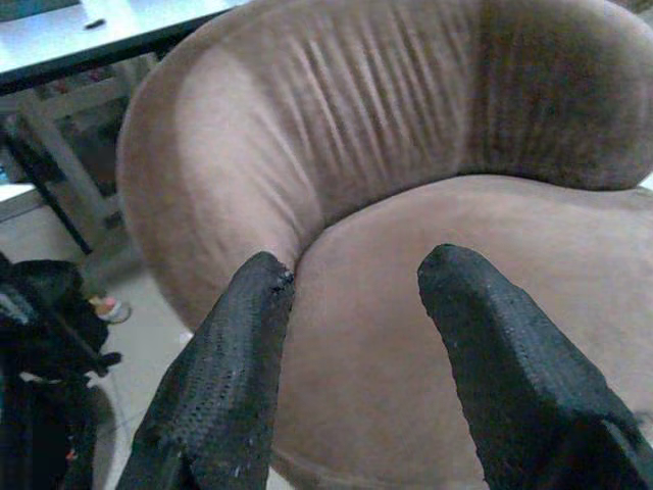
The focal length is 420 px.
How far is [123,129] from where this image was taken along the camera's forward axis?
1.811 ft

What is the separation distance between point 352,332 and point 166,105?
1.293 ft

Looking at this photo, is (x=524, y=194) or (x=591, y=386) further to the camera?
(x=524, y=194)

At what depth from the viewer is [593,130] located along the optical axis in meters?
0.695

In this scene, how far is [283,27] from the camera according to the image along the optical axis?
26.72 inches

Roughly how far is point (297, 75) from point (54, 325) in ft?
2.620

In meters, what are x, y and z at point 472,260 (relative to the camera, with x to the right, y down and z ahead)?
(0.030, 0.003, 0.089)

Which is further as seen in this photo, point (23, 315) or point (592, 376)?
point (23, 315)

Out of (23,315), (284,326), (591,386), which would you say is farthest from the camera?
(23,315)

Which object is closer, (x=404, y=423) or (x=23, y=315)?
(x=404, y=423)

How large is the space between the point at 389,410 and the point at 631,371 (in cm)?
28.9

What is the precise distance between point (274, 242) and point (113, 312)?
812 millimetres

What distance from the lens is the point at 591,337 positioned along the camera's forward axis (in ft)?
1.681

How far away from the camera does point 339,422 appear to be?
50.0cm

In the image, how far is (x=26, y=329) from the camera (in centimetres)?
95.2

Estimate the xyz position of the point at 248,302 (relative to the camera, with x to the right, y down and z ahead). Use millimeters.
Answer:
(-15, 10, 77)

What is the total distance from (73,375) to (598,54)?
1239 millimetres

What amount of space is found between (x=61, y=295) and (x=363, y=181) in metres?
0.824

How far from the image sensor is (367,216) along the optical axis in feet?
2.581

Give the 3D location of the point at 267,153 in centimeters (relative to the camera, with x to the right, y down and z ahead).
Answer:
(-10.0, -14.4, 64.6)

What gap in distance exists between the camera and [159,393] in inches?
2.46

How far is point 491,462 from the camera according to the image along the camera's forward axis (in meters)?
0.068

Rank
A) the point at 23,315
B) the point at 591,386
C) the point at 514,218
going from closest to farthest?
the point at 591,386 < the point at 514,218 < the point at 23,315
